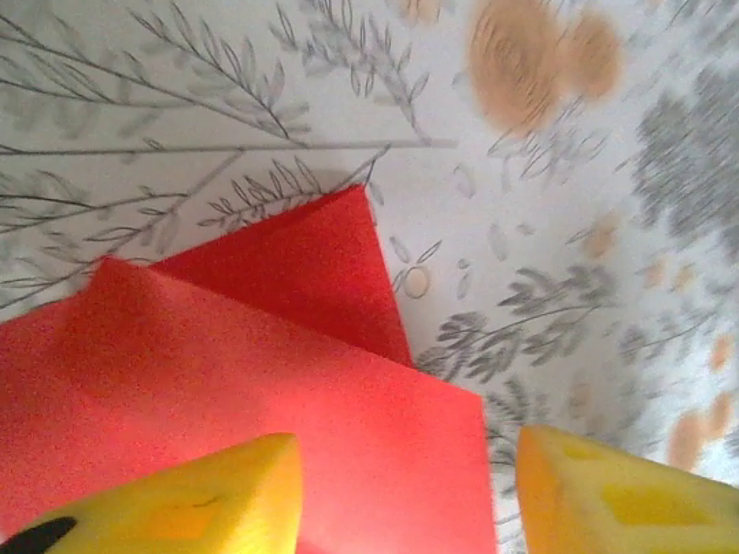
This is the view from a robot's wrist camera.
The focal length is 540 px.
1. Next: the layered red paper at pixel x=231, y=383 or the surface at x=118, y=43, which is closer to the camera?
The surface at x=118, y=43
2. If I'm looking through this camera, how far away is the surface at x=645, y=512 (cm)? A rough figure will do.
7 centimetres
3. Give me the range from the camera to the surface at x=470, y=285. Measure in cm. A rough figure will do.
17 centimetres
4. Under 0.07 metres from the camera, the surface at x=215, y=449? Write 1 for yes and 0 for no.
0
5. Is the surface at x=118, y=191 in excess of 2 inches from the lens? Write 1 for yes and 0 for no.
1
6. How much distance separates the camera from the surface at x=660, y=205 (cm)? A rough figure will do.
22 centimetres
